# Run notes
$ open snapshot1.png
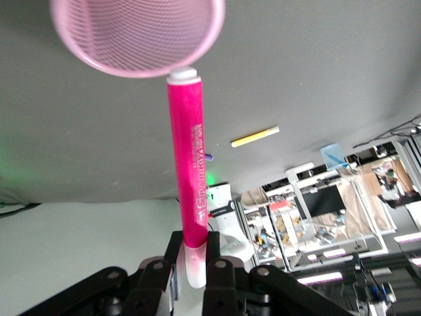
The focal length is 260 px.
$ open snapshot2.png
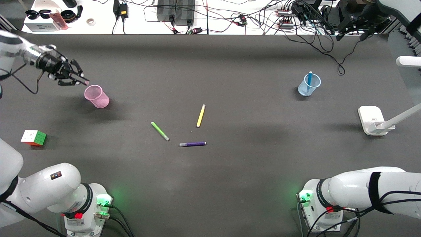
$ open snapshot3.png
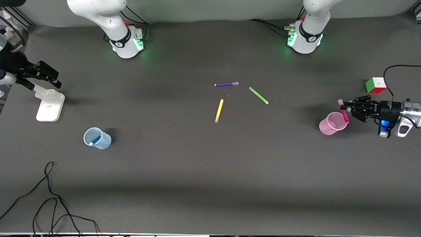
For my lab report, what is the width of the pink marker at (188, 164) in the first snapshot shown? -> Approximately 15 millimeters.
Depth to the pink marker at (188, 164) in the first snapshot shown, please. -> Approximately 126 millimeters.
